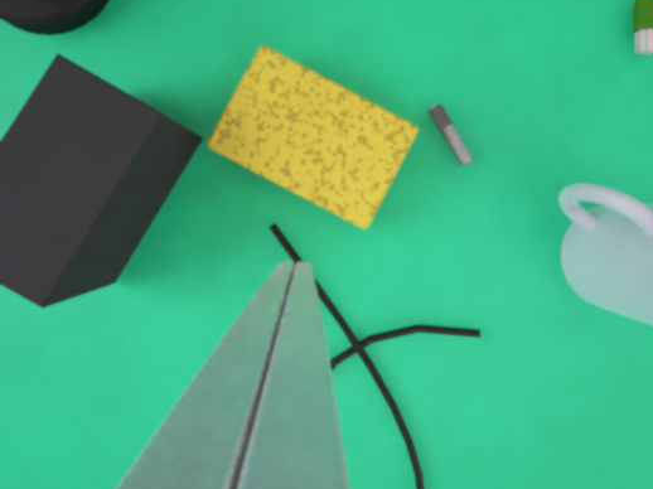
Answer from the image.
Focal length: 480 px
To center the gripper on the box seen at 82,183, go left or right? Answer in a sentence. In this image, the box seen at 82,183 sits on the gripper's left.
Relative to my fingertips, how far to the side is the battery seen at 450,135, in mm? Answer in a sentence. To be in line with the battery seen at 450,135, the fingertips should slide 82mm right.
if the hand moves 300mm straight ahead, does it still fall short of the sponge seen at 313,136 no
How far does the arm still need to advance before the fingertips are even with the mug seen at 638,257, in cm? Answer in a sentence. The forward distance from the fingertips along the gripper's pointing direction to the mug seen at 638,257 is 8.9cm.
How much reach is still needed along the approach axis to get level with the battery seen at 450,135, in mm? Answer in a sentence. Along where the gripper points, the separation between its tips and the battery seen at 450,135 is 178mm.
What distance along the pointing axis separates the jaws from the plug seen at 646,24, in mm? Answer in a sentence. The approach-axis offset between the TCP and the plug seen at 646,24 is 215mm.
